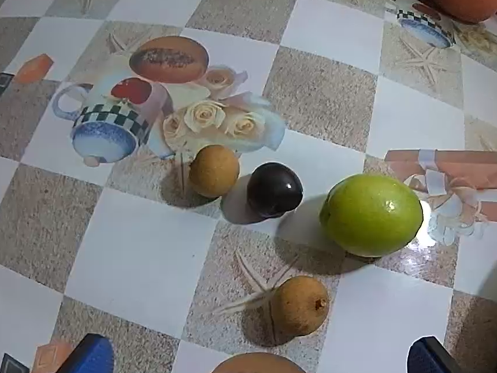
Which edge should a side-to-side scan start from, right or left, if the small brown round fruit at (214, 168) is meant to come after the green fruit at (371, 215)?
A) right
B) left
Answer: A
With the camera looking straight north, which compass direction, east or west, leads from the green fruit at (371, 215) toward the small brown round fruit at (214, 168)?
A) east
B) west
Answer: B
